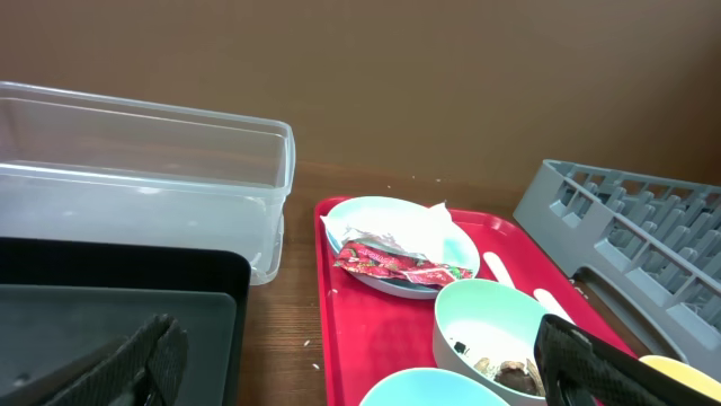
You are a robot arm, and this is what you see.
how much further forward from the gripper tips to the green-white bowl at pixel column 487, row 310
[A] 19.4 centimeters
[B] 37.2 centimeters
[A]

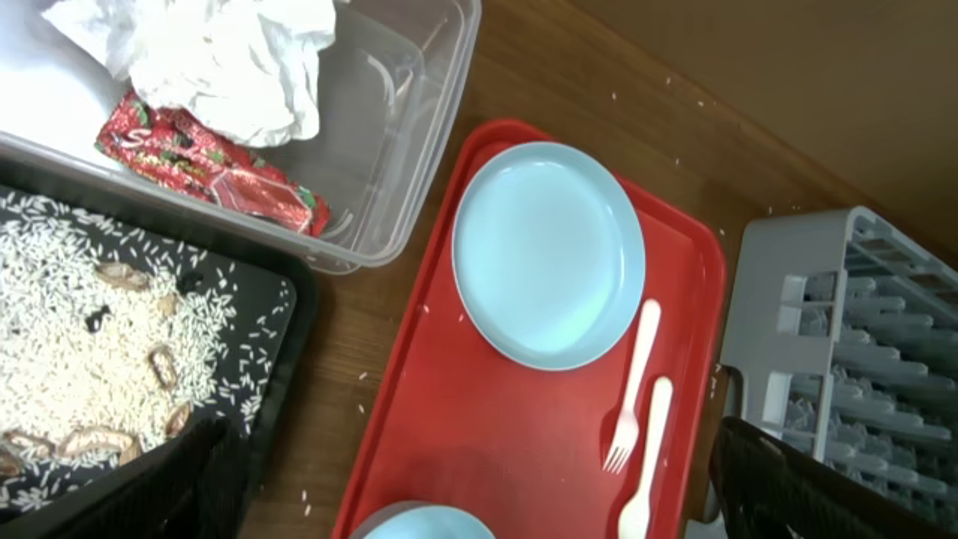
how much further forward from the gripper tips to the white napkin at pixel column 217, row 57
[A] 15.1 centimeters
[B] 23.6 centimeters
[B]

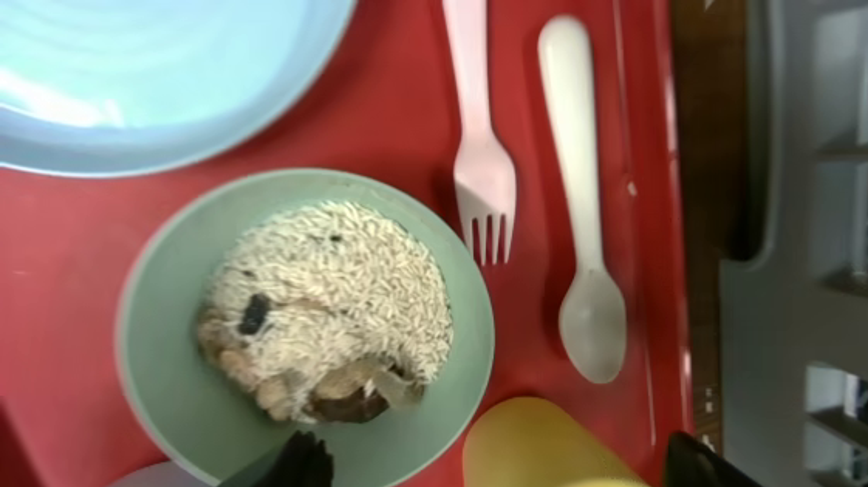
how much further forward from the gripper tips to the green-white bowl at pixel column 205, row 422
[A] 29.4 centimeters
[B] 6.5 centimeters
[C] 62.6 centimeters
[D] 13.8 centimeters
[B]

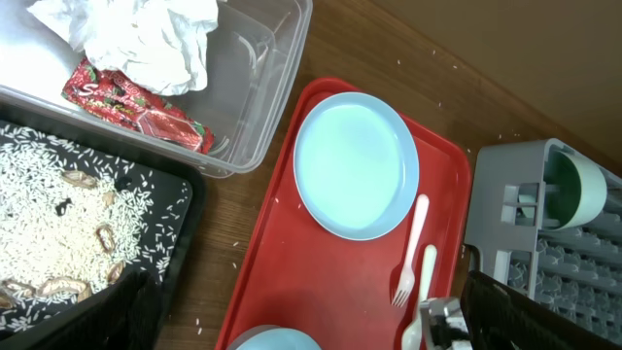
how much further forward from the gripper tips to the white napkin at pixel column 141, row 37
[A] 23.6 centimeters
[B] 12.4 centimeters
[A]

